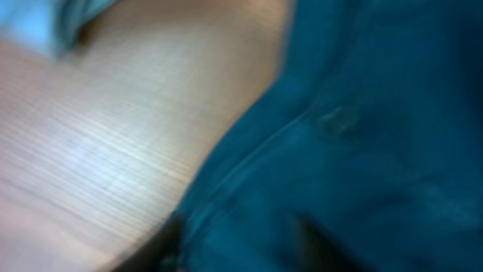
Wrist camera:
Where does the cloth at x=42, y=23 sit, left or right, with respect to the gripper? left
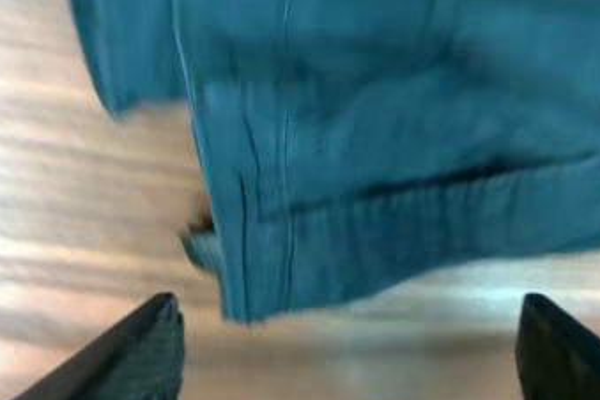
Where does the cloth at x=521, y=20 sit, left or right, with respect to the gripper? right
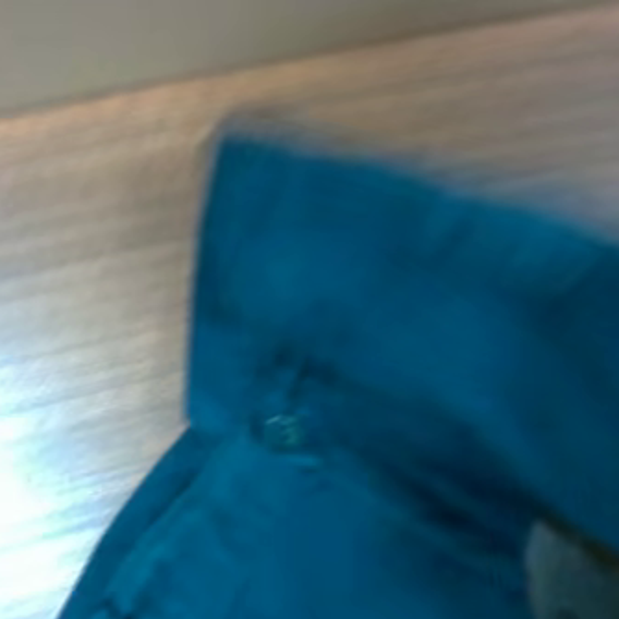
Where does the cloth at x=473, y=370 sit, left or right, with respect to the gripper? right
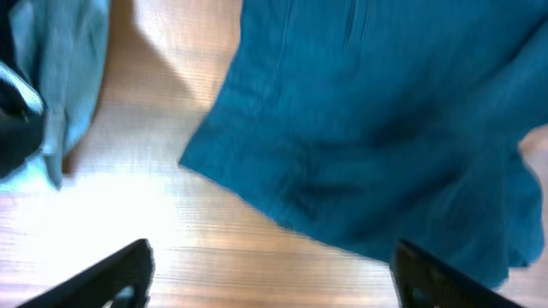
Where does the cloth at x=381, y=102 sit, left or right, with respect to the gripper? right
